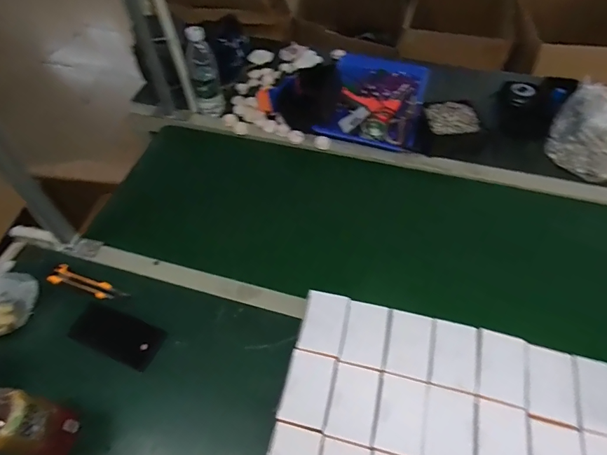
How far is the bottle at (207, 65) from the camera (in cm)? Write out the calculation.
Opposite edges: (192, 25), (214, 116)
Actual size across the line of sight ≈ 23.2 cm
Apparent size = √((214 - 192)² + (116 - 25)²) = 94 px
Focal length ≈ 400 px
Distance = focal length × actual size / apparent size = 400 × 23.2 / 94 = 98.7 cm
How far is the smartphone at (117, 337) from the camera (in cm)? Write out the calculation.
Opposite edges: (78, 317), (156, 354)
Actual size across the line of sight ≈ 15.6 cm
Apparent size = √((156 - 78)² + (354 - 317)²) = 86 px
Distance = focal length × actual size / apparent size = 400 × 15.6 / 86 = 72.6 cm
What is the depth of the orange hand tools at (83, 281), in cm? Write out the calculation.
Opposite edges: (52, 271), (129, 296)
Actual size across the line of sight ≈ 15.4 cm
Apparent size = √((129 - 52)² + (296 - 271)²) = 81 px
Distance = focal length × actual size / apparent size = 400 × 15.4 / 81 = 76.0 cm
